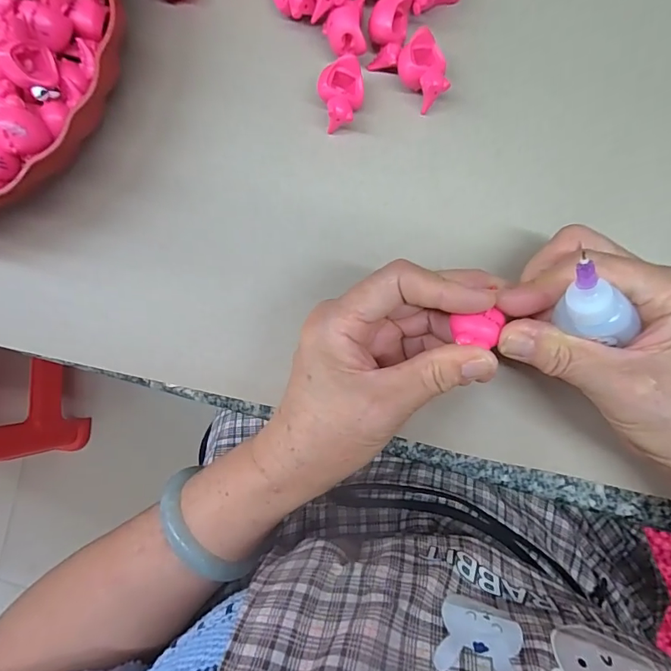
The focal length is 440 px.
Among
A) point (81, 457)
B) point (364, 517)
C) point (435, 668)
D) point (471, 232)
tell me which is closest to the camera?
point (435, 668)

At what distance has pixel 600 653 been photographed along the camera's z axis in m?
0.176

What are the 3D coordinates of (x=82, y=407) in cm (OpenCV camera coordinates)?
(-60.4, 17.2, 104.4)

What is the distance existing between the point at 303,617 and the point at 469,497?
16.3 centimetres

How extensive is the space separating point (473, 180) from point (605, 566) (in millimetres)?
297

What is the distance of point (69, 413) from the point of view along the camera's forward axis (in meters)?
1.028

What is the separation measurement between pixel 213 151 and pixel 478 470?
245 mm

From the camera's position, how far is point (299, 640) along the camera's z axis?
0.170m

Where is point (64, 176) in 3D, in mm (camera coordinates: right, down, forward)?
(-162, -95, 262)

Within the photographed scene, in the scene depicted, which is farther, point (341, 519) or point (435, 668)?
point (341, 519)

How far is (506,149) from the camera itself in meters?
0.242

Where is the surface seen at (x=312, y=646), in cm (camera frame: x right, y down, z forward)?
(-0.9, 12.0, 16.9)

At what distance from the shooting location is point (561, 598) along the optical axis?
21.1 centimetres

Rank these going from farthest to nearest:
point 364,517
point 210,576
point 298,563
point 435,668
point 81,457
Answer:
point 81,457, point 364,517, point 210,576, point 298,563, point 435,668

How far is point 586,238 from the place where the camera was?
0.201 meters

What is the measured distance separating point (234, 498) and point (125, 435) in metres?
1.021

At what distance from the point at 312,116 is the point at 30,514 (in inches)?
48.77

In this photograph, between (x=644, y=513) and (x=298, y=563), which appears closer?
(x=298, y=563)

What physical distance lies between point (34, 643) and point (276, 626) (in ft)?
0.508

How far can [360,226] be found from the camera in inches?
9.82

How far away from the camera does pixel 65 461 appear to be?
1059 mm

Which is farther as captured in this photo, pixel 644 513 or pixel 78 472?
pixel 78 472

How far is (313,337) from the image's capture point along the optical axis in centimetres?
19.4
